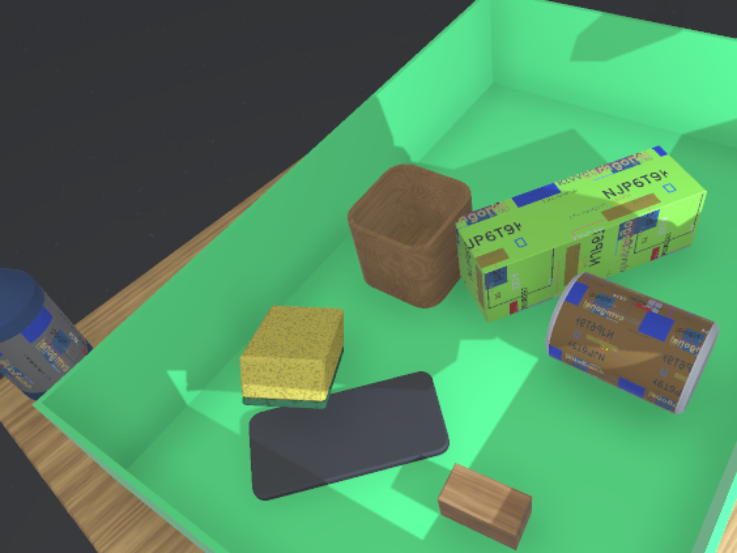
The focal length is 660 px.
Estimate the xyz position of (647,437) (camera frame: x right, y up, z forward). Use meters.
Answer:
(0.210, -0.121, 0.485)

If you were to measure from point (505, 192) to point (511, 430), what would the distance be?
0.269 m

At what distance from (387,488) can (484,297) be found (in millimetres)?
172

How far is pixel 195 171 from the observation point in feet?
7.101

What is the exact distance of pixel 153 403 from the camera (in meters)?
0.545

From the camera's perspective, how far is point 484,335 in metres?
0.571

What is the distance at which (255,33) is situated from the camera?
8.831 feet

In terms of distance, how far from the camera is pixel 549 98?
768 mm

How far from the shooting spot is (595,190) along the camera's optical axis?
560mm

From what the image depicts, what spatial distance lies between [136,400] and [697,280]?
18.90 inches

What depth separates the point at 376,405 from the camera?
536 millimetres

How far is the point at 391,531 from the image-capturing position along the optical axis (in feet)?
1.566

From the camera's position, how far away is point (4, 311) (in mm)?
538

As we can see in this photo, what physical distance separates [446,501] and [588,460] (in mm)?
115

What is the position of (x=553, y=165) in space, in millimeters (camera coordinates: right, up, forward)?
(198, 118, 694)

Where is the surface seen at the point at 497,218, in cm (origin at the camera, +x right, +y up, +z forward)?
(11.0, 4.9, 55.9)
